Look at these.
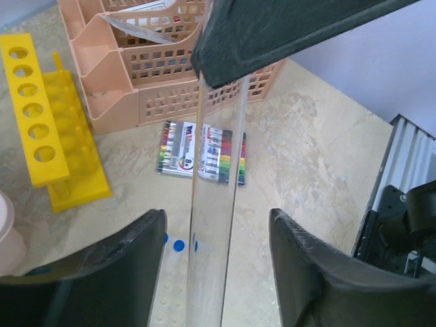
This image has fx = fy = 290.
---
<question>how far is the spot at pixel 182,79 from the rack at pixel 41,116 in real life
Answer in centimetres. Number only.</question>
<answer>25.6</answer>
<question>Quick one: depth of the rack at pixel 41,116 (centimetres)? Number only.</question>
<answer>36.4</answer>
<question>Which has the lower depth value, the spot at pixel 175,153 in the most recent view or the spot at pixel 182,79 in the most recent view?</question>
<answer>spot at pixel 175,153 in the most recent view</answer>
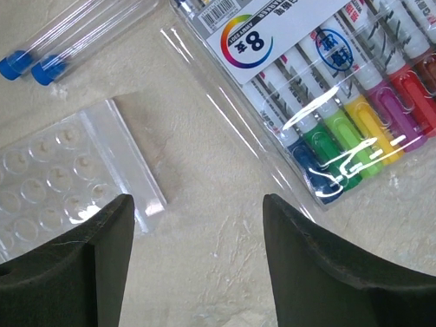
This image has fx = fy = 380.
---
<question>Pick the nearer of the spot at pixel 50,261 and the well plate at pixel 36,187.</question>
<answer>spot at pixel 50,261</answer>
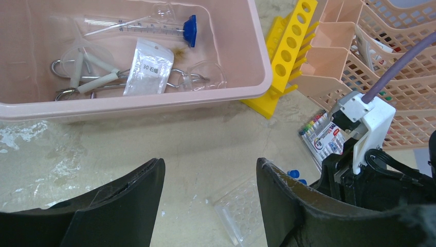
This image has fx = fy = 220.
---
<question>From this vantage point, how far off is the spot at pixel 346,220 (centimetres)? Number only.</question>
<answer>4.4</answer>
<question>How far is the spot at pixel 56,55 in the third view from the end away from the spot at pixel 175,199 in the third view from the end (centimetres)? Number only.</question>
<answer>26.7</answer>
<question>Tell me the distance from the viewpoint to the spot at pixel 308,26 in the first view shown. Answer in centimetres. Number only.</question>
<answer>9.1</answer>
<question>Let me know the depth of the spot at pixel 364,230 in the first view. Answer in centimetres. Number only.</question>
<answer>48.8</answer>
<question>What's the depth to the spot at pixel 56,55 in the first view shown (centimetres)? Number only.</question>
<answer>42.7</answer>
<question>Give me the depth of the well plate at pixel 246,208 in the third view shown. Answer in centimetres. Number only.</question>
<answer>38.6</answer>
